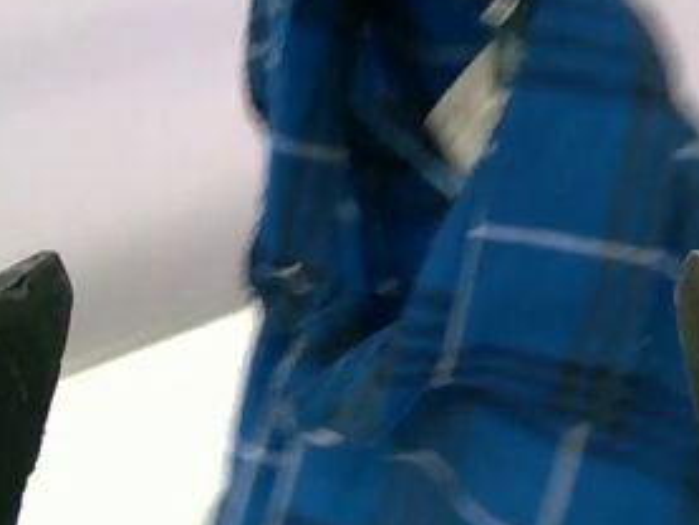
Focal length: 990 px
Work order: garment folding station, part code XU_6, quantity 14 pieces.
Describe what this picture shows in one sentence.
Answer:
A blurry close-up of blue plaid fabric with dark and pale stripes, seen between the dark tips of a gripper against a pale background.
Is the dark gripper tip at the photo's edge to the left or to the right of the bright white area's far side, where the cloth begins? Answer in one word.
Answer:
Left
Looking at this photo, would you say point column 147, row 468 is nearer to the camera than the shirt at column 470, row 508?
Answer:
No.
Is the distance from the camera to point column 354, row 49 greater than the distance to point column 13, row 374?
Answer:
Yes.
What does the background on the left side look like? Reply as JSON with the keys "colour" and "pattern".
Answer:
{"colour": "white", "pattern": "plain"}
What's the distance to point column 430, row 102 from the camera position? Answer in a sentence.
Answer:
It's about 35.5 centimeters away.
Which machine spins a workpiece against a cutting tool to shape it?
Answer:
A lathe
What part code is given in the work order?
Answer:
The part code in the work order is XU_6.
